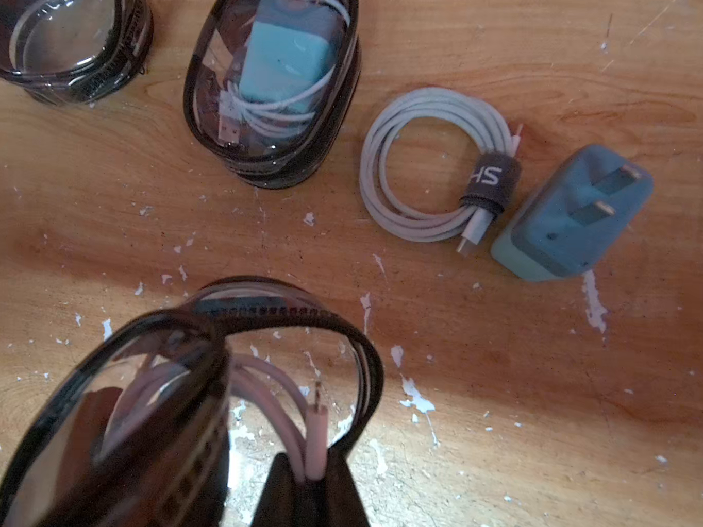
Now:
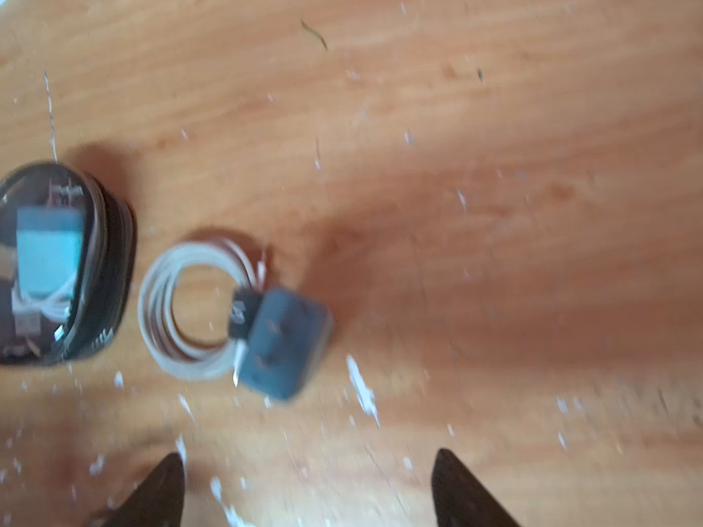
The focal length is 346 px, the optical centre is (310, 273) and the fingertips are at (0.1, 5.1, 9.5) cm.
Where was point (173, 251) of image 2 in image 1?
[415, 97]
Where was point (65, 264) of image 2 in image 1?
[303, 72]
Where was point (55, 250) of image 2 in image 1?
[296, 53]
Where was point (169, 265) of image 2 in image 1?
[404, 112]
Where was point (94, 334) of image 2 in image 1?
[305, 162]
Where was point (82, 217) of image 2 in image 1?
[337, 23]
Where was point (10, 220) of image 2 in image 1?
[246, 8]
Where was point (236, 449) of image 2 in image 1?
[428, 323]
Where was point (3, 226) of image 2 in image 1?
[237, 13]
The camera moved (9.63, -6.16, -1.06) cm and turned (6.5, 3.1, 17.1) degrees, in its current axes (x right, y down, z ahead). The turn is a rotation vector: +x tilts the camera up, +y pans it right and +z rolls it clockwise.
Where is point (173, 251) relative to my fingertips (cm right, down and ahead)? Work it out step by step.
In image 1: (415, 97)
Lens distortion: small
With the camera's turn undone = (415, 97) rotated by (-6.5, -3.1, -17.1) degrees = (343, 126)
Parallax in x = 343 - 173 = 170 px
Pixels from centre = 343 - 310 = 33 px
Depth = (focal length · move right - pixels from centre · move ahead) / parallax = (346 · 9.63 - 33 · (-1.06)) / 170 = (3331.98 - (-34.98)) / 170 = 3366.96 / 170 = 19.8 cm
Right of the camera = (x - centre x) · depth / focal length = (173 - 310) · 19.8 / 346 = -7.8 cm
Down from the camera = (y - centre y) · depth / focal length = (251 - 273) · 19.8 / 346 = -1.3 cm
From the fingertips = (right, down, depth) - fingertips = (-7.8, -1.3, 19.8) - (0.1, 5.1, 9.5) = (-7.9, -6.4, 10.3) cm
Between the fingers? no
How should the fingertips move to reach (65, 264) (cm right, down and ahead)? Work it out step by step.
In image 1: (303, 72)
Lens distortion: small
With the camera's turn undone = (303, 72) rotated by (-6.5, -3.1, -17.1) degrees = (235, 133)
Parallax in x = 235 - 65 = 170 px
Pixels from centre = 235 - 310 = -75 px
Depth = (focal length · move right - pixels from centre · move ahead) / parallax = (346 · 9.63 - (-75) · (-1.06)) / 170 = (3331.98 - 79.5) / 170 = 3252.48 / 170 = 19.1 cm
Right of the camera = (x - centre x) · depth / focal length = (65 - 310) · 19.1 / 346 = -13.5 cm
Down from the camera = (y - centre y) · depth / focal length = (264 - 273) · 19.1 / 346 = -0.5 cm
From the fingertips = (right, down, depth) - fingertips = (-13.5, -0.5, 19.1) - (0.1, 5.1, 9.5) = (-13.6, -5.6, 9.6) cm
Between the fingers? no
